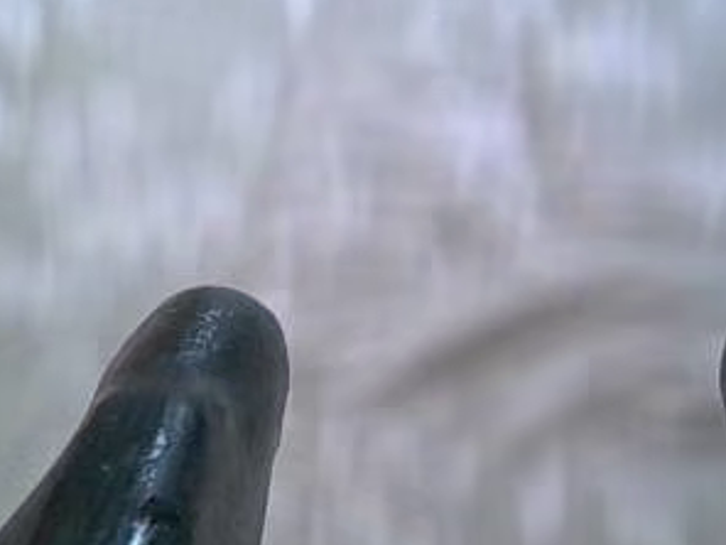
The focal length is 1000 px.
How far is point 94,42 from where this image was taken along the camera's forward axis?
59.8 cm

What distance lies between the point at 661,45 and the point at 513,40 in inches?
3.49

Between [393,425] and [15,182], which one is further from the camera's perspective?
[15,182]

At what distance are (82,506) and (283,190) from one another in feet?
1.48

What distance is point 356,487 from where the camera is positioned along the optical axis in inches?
15.69

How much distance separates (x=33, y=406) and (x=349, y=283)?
0.491 ft

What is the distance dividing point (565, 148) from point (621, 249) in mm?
76

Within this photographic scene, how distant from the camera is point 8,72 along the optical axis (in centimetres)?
57.9

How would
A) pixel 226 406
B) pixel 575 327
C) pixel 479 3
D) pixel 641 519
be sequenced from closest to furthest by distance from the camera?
pixel 226 406, pixel 641 519, pixel 575 327, pixel 479 3

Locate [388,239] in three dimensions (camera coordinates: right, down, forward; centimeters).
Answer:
(1.2, -1.6, 48.8)

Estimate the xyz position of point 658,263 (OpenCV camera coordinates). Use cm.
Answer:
(14.3, -0.4, 47.0)

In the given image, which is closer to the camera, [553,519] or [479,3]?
[553,519]

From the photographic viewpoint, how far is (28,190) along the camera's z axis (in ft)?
1.70

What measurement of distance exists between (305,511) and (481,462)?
75mm

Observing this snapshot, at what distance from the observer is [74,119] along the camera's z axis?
1.815 ft

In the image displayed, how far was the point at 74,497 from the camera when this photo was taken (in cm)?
6.6

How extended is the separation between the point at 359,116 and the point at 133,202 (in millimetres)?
131

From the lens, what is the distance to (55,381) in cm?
43.9

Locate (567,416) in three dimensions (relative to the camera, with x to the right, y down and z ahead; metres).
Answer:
(0.087, 0.061, 0.415)

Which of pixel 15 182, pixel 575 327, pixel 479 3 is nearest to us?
pixel 575 327

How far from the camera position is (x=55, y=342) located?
1.487ft

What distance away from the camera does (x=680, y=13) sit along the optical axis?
602 mm

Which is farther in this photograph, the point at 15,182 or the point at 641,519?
the point at 15,182
